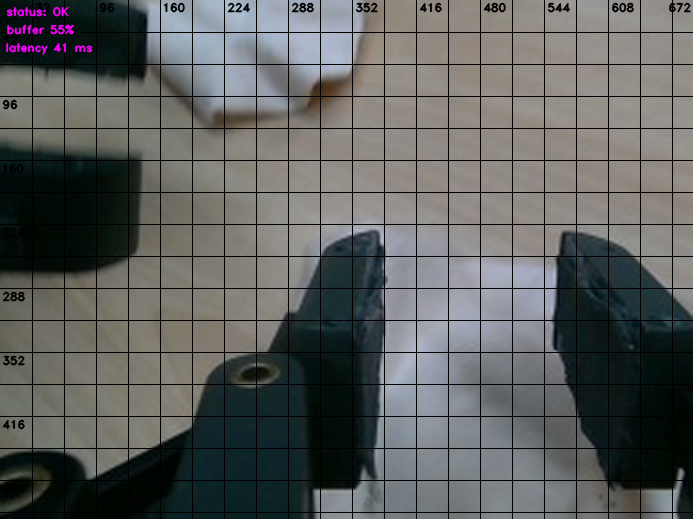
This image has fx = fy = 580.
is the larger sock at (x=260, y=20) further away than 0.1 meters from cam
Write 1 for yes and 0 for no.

1

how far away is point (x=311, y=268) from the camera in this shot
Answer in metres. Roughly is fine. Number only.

0.18

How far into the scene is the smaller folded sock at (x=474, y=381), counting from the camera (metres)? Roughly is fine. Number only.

0.14

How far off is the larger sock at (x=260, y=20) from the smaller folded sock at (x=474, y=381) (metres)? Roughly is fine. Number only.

0.18

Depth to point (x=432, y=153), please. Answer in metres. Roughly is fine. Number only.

0.19

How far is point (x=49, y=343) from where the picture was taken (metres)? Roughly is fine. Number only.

0.18

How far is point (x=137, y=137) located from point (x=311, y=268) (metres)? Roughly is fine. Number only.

0.10

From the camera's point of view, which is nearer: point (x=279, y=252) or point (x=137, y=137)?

point (x=279, y=252)

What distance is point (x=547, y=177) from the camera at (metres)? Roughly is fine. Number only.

0.17

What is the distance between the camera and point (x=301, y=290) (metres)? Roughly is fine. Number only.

0.17

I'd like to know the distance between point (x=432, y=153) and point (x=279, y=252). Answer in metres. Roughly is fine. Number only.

0.06

